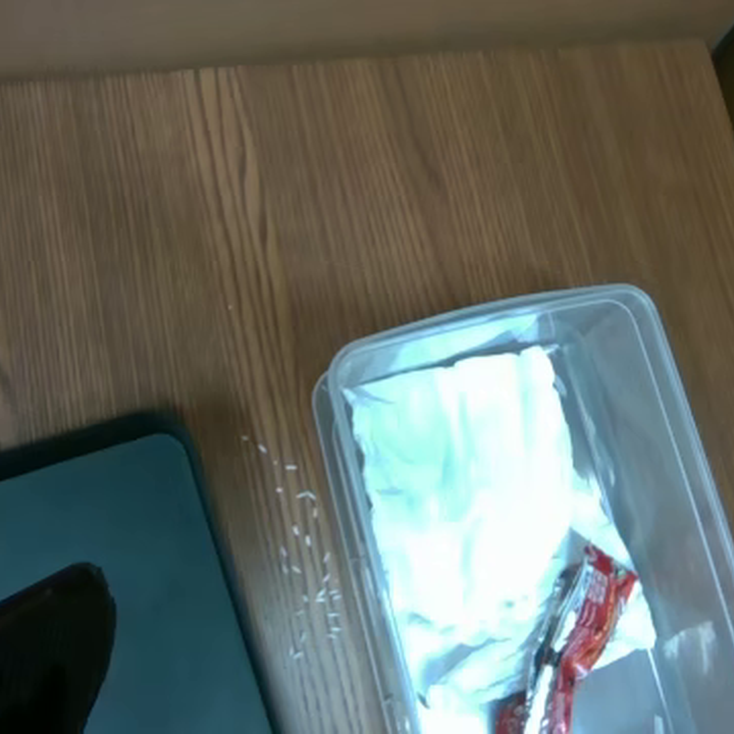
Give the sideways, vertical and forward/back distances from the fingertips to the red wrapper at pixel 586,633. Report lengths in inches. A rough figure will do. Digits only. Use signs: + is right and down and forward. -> 3, 9, 8
